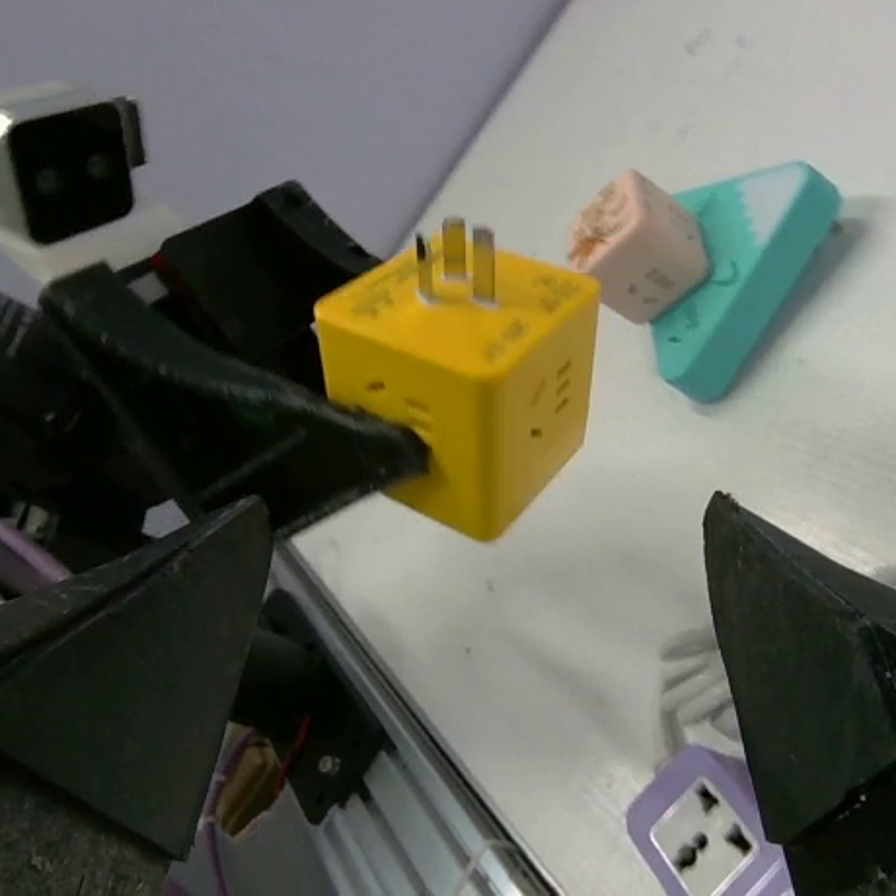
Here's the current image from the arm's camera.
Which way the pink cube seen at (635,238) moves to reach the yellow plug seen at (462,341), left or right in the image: left.
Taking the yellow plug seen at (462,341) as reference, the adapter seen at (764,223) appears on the right side in the photo.
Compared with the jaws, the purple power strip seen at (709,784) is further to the right in the image.
